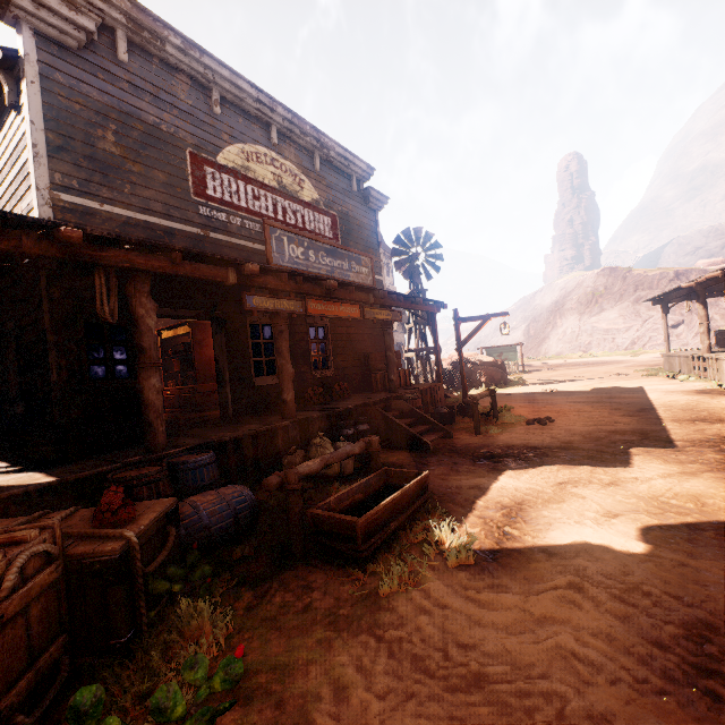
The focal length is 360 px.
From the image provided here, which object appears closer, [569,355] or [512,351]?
[512,351]

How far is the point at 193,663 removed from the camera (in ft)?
7.25

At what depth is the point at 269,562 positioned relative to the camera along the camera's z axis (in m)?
3.71

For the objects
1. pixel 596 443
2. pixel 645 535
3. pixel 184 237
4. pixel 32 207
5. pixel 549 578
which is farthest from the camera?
pixel 184 237

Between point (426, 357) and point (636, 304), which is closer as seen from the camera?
point (426, 357)

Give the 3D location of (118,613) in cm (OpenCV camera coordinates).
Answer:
(-169, 174, 251)

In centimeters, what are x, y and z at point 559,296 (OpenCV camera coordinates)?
(3426, -1155, 6319)

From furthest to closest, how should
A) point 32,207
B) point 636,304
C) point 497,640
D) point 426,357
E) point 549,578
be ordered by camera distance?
point 636,304
point 426,357
point 32,207
point 549,578
point 497,640

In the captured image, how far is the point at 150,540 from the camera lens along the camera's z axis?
299 cm

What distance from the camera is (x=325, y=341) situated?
10.8 meters

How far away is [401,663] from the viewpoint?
2311 mm

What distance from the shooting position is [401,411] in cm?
891

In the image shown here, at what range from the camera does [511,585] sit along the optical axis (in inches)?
117

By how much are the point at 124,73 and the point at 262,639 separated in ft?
30.1

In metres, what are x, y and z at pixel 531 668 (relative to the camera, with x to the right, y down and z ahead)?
(1.03, 1.86, 2.20)

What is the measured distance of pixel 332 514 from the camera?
3498 mm

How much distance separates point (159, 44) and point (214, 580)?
9.41 meters

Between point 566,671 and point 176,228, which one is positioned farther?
point 176,228

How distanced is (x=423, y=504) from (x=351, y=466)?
2.34 metres

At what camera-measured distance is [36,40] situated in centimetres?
568

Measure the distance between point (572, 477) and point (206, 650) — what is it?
4.94 meters

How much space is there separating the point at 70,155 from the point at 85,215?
0.96 m

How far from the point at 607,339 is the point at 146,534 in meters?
53.3
